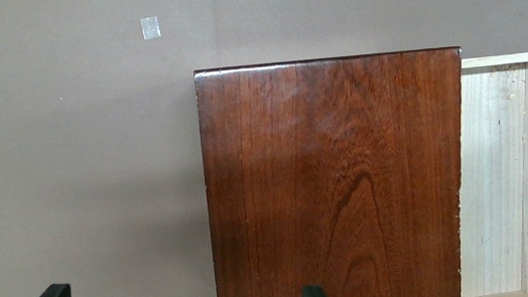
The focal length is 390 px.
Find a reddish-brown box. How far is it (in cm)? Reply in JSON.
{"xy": [330, 203], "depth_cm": 38.6}
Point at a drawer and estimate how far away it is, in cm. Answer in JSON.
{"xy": [496, 183], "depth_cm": 48.8}
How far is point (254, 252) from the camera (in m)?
0.391
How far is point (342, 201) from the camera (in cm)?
38.6
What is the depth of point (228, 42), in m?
0.562
